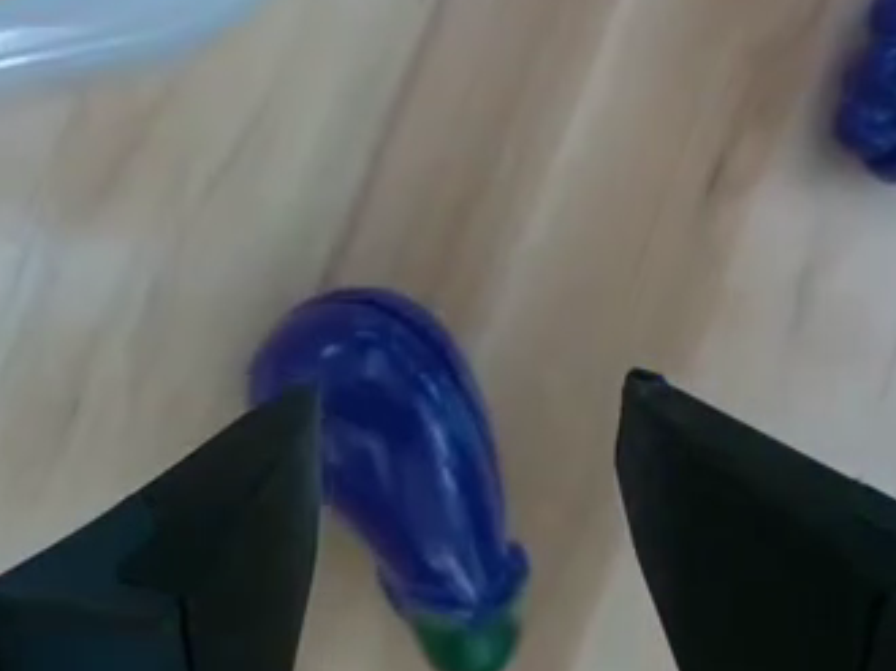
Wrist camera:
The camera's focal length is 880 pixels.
Tell me the horizontal and vertical moves to align the end effector with the purple eggplant. In centimetres, please. left 0.8 cm / down 2.0 cm
What distance separates the purple eggplant from the camera? In centimetres, please. 14.1 cm
